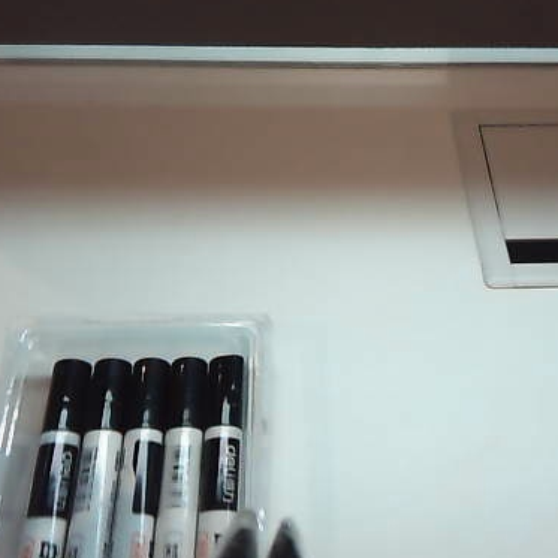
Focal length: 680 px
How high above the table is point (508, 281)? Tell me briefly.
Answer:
It's 0 cm up.
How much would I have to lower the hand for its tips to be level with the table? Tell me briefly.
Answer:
The drop is 18 cm.
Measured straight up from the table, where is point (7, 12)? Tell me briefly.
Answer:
It's 5 cm up.
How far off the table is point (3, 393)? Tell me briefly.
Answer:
It's 0 cm up.
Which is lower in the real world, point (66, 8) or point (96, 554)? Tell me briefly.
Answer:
It's point (96, 554).
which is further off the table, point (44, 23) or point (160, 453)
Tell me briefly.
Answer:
It's point (44, 23).
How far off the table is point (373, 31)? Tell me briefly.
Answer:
It's 4 cm up.
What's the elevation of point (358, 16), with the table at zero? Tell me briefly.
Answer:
Its height is 5 cm.
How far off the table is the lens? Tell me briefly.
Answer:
The camera is at 28 cm.
